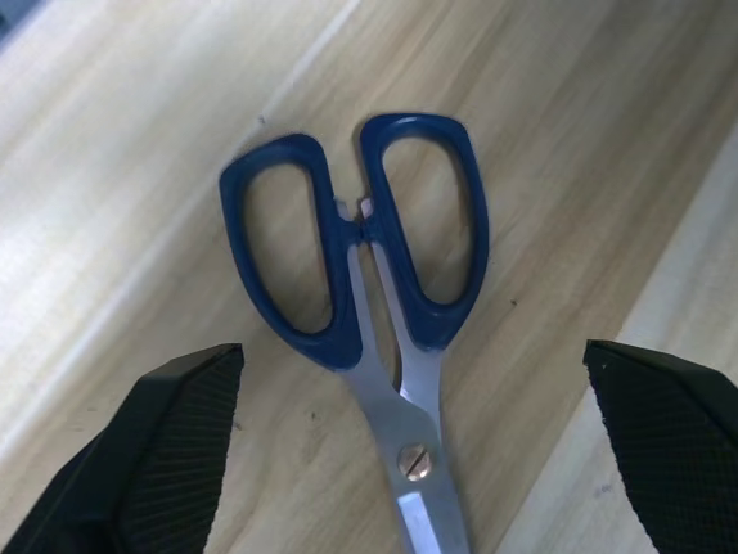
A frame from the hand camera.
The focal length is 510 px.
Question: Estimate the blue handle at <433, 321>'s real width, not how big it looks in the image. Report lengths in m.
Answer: 0.039 m

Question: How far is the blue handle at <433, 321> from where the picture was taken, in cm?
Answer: 15.5 cm

